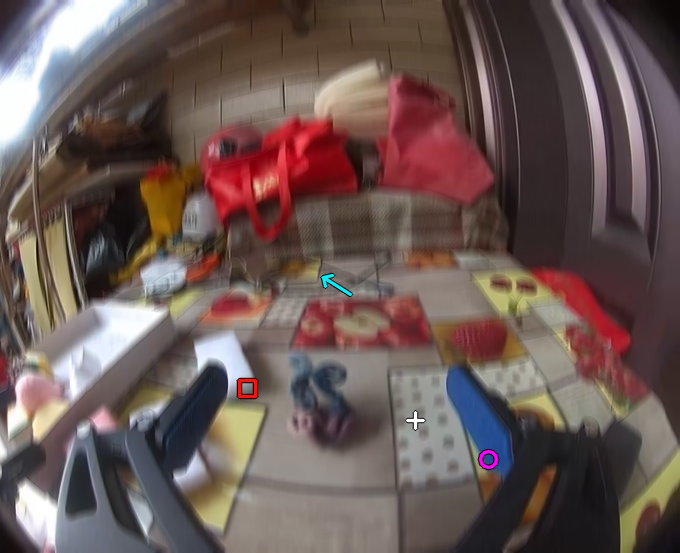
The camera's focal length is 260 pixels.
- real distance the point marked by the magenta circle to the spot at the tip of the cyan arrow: 41.0 centimetres
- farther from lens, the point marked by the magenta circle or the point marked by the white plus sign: the point marked by the white plus sign
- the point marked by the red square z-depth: 21.1 centimetres
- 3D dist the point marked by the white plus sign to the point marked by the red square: 14.5 centimetres
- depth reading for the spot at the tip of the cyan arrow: 45.8 centimetres
